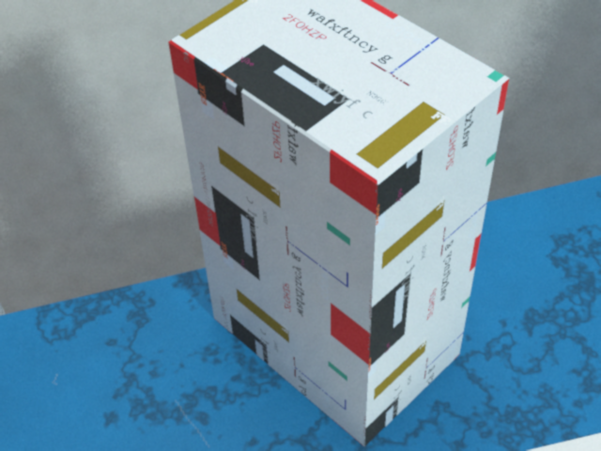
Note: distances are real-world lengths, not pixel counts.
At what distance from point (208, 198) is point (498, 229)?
169 mm

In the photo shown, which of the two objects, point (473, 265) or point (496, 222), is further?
point (496, 222)

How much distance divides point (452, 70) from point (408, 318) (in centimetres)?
9.7

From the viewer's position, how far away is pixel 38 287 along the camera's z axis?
0.858 metres

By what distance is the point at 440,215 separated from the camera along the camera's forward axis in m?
0.333

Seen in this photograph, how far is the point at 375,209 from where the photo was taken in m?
0.294

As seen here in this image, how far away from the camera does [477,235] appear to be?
37.1 cm

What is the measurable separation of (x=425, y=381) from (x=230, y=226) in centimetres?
11.3

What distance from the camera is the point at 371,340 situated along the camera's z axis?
1.146ft

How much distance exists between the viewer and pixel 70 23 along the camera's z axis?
0.664 m

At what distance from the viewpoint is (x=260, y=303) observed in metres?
0.403

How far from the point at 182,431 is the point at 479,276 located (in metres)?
0.156

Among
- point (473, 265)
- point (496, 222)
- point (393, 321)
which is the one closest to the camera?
point (393, 321)

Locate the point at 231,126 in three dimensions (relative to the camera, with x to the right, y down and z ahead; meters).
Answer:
(-0.023, -0.033, 0.330)

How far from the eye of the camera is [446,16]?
75.0 centimetres

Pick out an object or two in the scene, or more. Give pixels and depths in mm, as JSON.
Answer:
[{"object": "box", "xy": [338, 193], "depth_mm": 304}]

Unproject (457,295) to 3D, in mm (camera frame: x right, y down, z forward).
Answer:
(62, 28, 392)

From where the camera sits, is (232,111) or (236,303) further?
(236,303)
